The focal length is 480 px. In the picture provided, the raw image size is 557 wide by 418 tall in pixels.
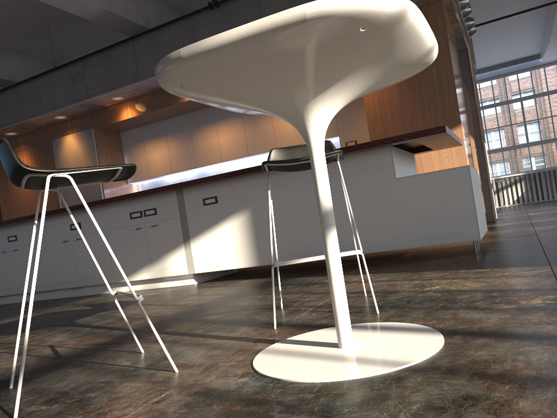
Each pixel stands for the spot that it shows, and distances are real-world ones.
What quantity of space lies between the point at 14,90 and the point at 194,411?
829cm

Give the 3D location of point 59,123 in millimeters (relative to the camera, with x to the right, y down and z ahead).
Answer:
(-4031, -1610, 8106)

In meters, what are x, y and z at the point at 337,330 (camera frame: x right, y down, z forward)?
(0.13, 0.36, 1.57)

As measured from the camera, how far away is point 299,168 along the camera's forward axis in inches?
89.8

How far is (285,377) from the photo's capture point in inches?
53.4

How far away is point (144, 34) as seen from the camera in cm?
654

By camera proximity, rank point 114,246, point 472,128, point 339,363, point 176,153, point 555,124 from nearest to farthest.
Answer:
point 339,363, point 114,246, point 472,128, point 176,153, point 555,124

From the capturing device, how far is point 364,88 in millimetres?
1552

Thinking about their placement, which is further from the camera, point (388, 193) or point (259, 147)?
point (259, 147)

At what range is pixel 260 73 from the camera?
1.35m

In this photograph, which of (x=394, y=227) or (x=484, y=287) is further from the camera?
(x=394, y=227)

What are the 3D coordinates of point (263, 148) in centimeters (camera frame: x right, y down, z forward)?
(-53, -106, 716)

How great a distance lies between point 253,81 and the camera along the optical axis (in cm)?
139

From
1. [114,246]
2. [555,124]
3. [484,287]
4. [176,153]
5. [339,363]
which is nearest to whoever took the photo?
[339,363]

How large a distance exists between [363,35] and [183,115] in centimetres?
689

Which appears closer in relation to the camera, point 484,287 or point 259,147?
point 484,287

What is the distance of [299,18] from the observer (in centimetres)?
116

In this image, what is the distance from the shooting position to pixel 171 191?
460 centimetres

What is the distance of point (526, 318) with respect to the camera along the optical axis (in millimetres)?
1617

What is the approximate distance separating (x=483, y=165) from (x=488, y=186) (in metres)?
0.33

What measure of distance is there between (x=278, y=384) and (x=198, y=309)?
1.72m

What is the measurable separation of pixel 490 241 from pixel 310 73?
140 inches

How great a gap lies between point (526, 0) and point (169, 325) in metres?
9.58
